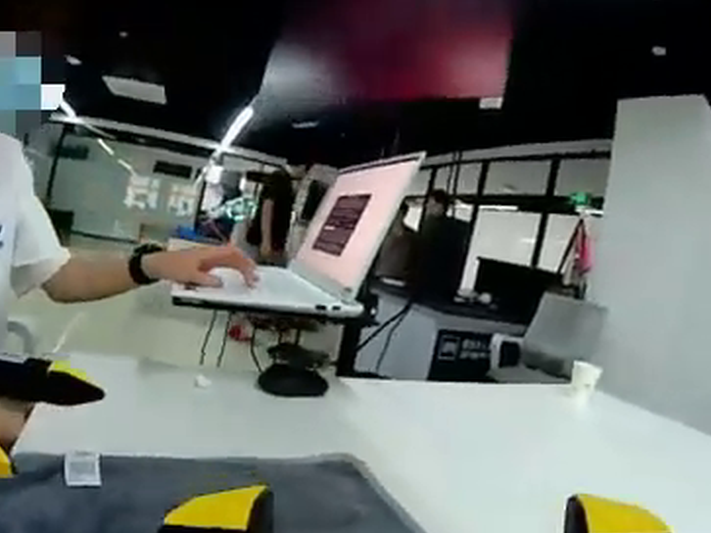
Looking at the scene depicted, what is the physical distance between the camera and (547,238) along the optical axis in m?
3.638

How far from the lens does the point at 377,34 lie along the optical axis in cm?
62.6

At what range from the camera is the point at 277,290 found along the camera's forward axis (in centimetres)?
61.2

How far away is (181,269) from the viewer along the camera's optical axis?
54.0 centimetres

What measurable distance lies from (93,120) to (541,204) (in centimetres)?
600.8

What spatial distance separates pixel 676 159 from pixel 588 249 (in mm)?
909

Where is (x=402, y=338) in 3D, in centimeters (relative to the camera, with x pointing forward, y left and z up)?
(244.3, -28.1, -42.9)

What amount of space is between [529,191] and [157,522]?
4.307 m

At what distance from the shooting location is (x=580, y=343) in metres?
2.144

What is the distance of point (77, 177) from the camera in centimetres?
484.7

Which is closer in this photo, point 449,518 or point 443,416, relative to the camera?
point 449,518

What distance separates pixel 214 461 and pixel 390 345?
223.2 centimetres

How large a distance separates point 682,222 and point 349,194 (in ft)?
7.729

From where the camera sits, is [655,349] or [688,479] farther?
[655,349]

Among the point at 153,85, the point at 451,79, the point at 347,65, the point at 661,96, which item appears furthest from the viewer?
the point at 153,85

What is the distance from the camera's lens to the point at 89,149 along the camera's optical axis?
4.889 m

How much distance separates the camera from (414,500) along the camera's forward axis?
0.338 metres

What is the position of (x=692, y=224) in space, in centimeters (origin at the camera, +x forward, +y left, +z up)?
(192.1, -204.6, 32.3)

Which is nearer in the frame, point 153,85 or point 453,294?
point 453,294

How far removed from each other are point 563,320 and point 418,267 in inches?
42.66

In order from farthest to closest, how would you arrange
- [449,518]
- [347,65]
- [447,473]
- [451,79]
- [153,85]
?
[153,85], [347,65], [451,79], [447,473], [449,518]

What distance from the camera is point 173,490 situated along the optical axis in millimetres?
267

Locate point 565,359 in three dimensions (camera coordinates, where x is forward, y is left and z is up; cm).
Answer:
(215.9, -122.4, -53.3)
